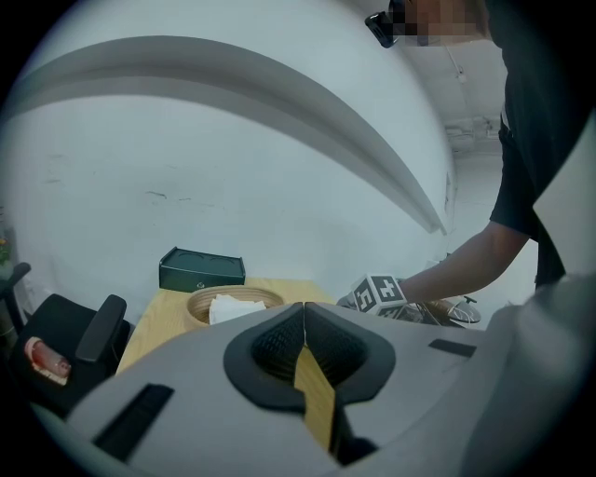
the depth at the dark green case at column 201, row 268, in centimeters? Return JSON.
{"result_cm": 34.7}
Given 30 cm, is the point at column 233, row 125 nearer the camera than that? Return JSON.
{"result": false}
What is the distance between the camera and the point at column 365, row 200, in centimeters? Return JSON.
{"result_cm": 80.3}
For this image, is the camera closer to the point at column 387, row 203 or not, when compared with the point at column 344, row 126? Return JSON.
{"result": false}
